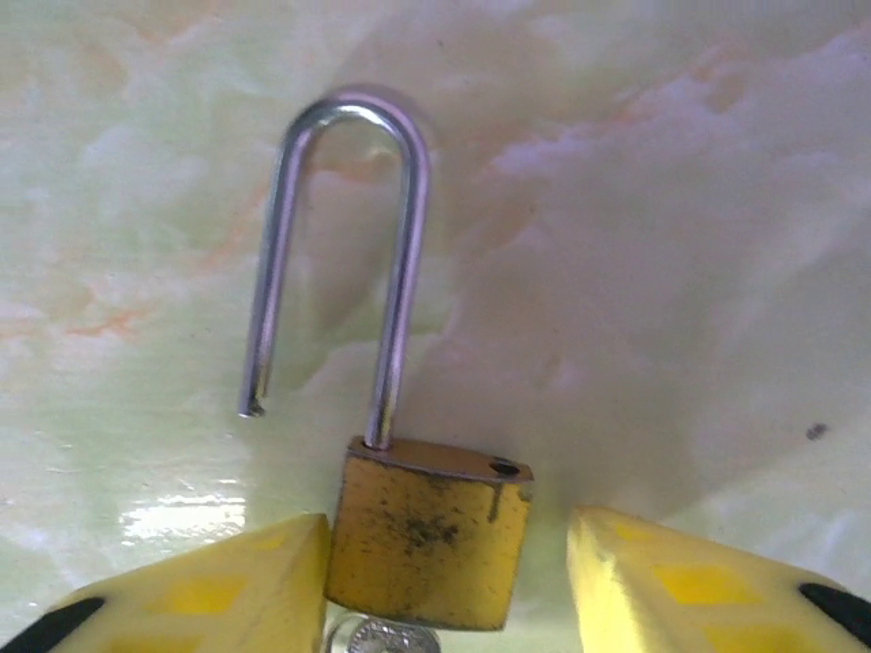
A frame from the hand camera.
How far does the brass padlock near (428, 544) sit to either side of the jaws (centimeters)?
For the brass padlock near (428, 544): 0.4 centimetres to the left.
